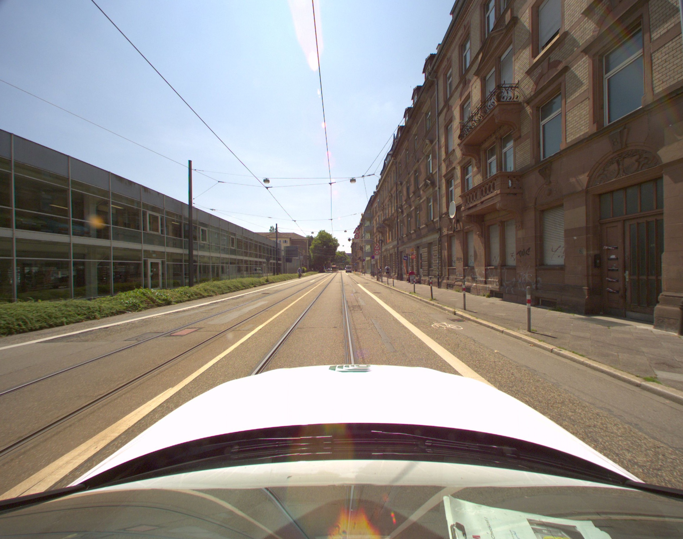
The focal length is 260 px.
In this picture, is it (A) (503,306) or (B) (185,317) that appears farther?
(A) (503,306)

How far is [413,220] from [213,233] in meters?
20.4

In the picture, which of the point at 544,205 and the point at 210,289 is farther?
the point at 210,289

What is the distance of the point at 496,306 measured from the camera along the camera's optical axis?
29.8 ft

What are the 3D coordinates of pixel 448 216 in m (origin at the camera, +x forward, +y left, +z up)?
(15.74, -6.30, 3.14)

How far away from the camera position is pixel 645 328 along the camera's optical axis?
5.52 m

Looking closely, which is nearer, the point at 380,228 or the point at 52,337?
the point at 52,337

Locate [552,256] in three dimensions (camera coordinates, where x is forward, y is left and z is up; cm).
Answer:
(861, -697, 39)

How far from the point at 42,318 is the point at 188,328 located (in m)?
4.89

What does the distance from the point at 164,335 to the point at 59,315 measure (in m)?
5.10

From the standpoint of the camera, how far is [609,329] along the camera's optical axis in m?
5.56

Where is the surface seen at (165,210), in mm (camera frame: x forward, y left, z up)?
(19595, 13876, 4374)

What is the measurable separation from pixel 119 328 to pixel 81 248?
11.5m

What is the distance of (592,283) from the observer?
23.4ft

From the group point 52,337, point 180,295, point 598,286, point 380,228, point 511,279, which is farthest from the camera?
point 380,228

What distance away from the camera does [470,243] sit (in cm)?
1408

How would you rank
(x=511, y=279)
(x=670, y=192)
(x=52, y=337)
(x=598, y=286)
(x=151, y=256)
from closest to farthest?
(x=670, y=192), (x=52, y=337), (x=598, y=286), (x=511, y=279), (x=151, y=256)

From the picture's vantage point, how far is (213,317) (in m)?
8.03

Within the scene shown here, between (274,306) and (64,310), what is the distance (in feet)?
21.0

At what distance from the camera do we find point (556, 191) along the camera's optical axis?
818cm

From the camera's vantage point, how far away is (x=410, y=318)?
25.6 ft

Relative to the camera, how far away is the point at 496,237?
11701mm

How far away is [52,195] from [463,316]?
22.0 metres
